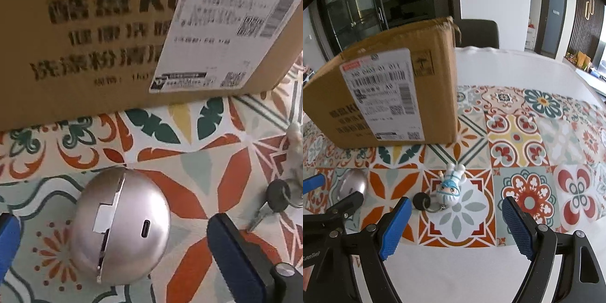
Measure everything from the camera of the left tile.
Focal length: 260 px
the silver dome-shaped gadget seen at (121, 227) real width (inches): 2.0
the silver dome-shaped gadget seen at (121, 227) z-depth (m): 0.123
